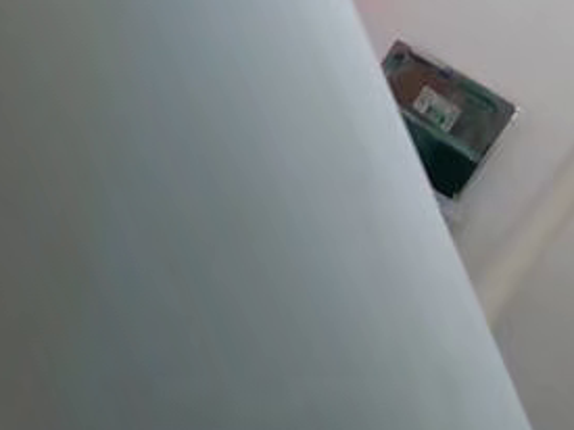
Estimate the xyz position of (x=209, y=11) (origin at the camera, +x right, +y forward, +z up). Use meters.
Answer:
(-0.005, 0.065, 0.015)

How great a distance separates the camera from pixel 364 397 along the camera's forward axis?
6.9 centimetres

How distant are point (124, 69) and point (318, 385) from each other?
0.028 meters

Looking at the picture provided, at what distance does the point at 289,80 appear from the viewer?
6.8 cm

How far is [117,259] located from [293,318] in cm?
1.4

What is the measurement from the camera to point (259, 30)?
67 mm

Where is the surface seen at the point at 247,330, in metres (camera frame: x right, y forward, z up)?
(-0.003, 0.066, -0.009)

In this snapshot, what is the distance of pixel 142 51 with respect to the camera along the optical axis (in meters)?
0.063

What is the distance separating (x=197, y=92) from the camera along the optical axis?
0.065 m

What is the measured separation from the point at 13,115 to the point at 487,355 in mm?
44

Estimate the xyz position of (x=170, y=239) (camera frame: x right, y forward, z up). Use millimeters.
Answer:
(-8, 65, -2)

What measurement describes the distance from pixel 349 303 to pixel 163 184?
0.69 inches

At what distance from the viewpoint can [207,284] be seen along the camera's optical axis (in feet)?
0.215

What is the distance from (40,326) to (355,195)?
2.6cm

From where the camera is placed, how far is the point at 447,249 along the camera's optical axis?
0.257 ft

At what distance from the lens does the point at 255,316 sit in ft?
0.218

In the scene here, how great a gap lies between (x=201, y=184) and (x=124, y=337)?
0.041ft

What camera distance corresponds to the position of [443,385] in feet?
0.234
